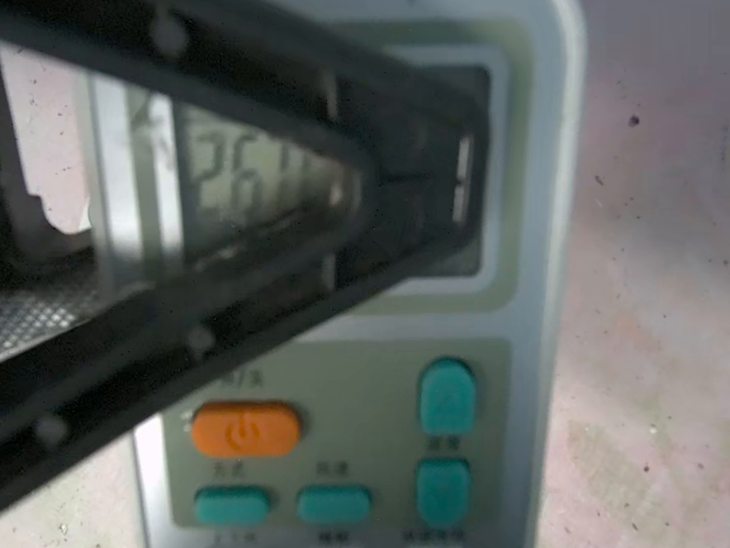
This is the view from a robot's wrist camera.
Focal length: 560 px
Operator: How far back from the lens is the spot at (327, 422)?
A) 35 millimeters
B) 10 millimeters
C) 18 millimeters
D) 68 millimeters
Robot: D) 68 millimeters
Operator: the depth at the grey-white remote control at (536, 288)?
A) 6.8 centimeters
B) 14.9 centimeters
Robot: A) 6.8 centimeters
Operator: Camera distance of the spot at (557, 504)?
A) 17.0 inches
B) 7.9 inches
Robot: B) 7.9 inches
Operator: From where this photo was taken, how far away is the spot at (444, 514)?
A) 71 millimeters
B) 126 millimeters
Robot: A) 71 millimeters
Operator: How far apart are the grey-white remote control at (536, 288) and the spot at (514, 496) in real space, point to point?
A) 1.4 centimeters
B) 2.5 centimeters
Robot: B) 2.5 centimeters
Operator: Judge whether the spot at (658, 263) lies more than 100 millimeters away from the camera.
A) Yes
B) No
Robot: A) Yes
